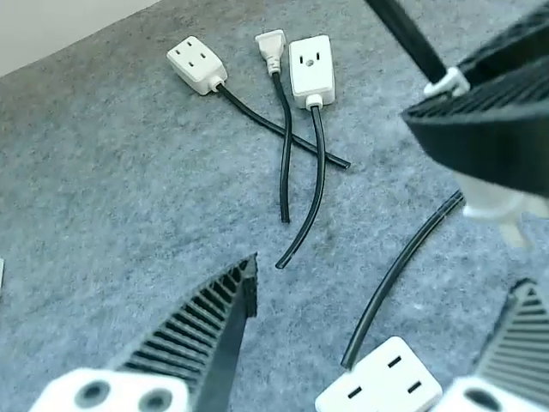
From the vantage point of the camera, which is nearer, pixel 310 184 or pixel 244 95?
pixel 310 184

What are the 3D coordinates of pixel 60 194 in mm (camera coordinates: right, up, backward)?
(-161, 10, -294)

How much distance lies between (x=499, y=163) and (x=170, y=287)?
0.636ft

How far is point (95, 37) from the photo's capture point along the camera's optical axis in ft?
1.287

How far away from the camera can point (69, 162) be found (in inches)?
12.13

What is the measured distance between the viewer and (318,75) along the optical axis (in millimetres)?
257

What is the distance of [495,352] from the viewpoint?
0.269 ft

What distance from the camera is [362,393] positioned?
0.162m

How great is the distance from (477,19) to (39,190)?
34.2 centimetres

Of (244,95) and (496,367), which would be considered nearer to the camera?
(496,367)

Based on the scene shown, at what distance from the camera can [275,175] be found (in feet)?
0.814

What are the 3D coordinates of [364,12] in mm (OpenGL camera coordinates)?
(70, 150, -299)

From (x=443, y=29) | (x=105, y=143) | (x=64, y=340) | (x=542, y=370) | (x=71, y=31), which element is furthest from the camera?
(x=71, y=31)

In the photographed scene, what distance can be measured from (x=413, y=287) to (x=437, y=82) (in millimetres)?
126

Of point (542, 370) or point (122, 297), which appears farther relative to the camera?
point (122, 297)

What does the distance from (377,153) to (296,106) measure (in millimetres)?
72

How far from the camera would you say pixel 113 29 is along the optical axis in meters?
0.389

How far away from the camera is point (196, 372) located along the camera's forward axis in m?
0.084

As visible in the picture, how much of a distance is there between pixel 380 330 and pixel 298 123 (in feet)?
0.474

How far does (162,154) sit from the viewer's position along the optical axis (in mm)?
285

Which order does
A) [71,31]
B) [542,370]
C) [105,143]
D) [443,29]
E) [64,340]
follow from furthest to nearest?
[71,31] > [105,143] > [443,29] > [64,340] > [542,370]

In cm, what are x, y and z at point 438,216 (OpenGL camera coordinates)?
(8.7, -0.5, -20.5)

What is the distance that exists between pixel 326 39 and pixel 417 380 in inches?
8.42
